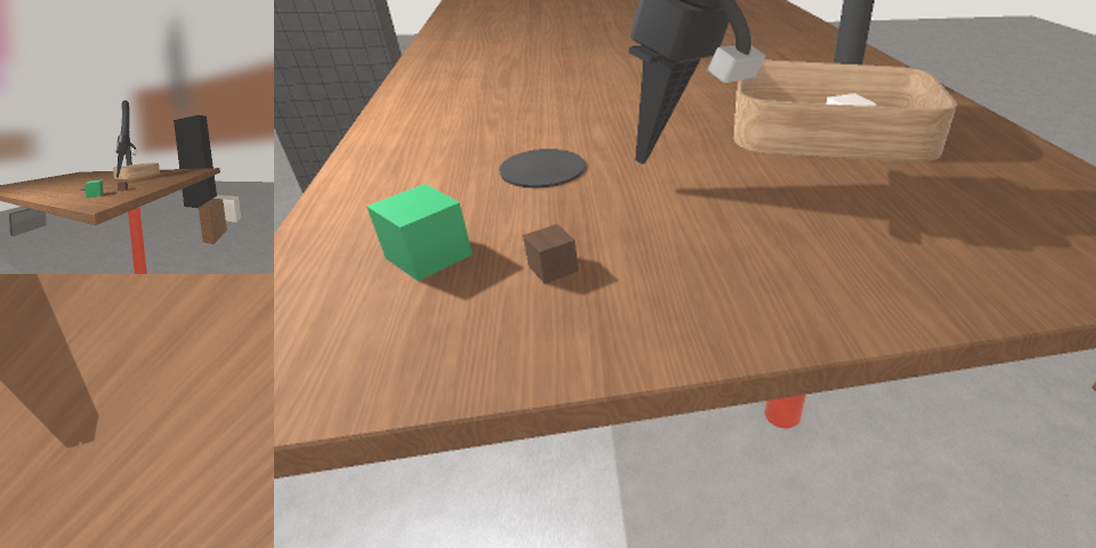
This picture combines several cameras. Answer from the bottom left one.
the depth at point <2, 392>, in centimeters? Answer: 14.1 cm
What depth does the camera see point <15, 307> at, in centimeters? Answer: 13.4 cm
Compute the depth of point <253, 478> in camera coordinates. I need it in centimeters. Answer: 15.7 cm
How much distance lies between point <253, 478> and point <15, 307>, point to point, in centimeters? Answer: 7.7 cm
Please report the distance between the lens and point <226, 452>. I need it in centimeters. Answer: 15.4 cm
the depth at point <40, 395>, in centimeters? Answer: 14.2 cm
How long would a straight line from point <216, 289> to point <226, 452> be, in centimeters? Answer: 4.3 cm
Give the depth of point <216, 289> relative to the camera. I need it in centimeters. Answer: 13.8 cm
